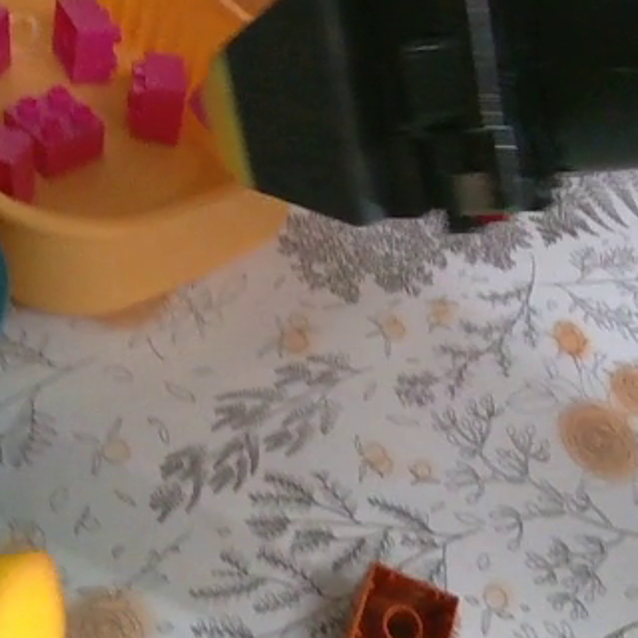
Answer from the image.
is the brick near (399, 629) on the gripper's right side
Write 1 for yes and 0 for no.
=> 1
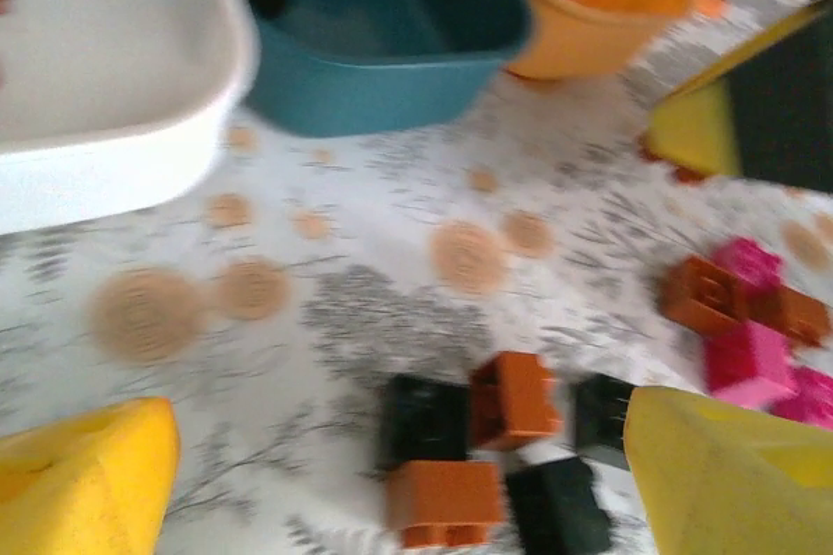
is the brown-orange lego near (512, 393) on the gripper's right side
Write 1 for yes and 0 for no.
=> 1
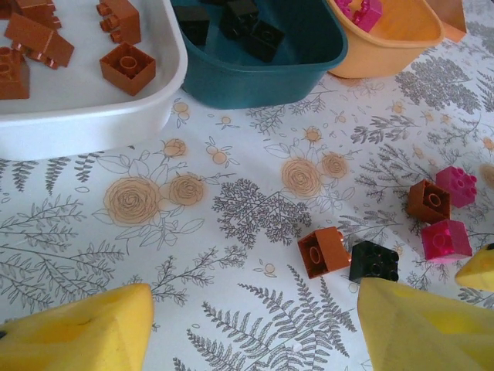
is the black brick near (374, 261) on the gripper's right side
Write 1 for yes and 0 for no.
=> 1
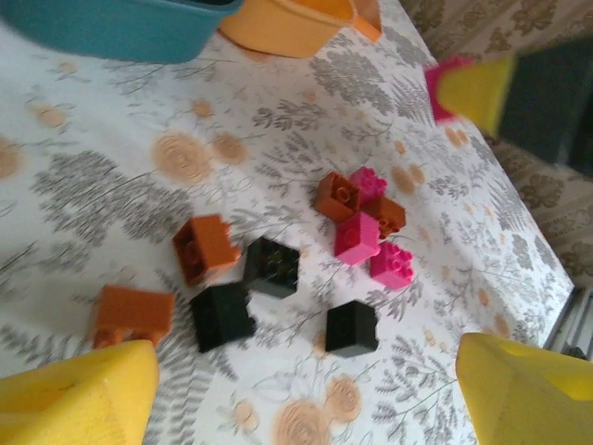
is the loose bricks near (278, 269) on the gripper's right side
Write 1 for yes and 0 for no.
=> 0
